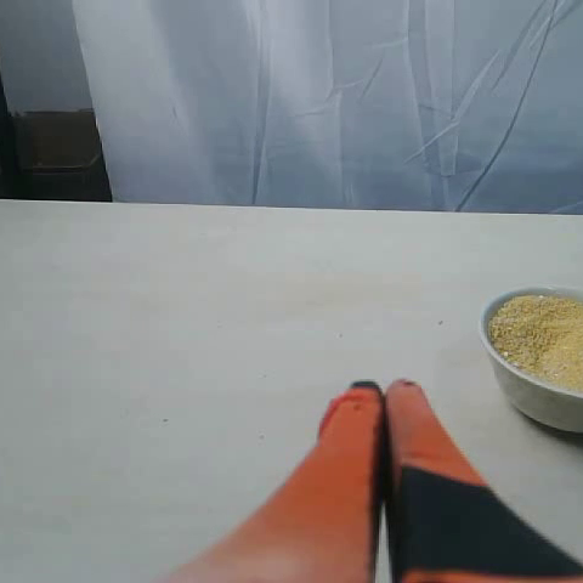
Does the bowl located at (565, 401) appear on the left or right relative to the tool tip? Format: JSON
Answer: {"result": "right"}
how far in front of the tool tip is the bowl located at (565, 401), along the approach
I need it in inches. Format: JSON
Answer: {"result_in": 8.1}
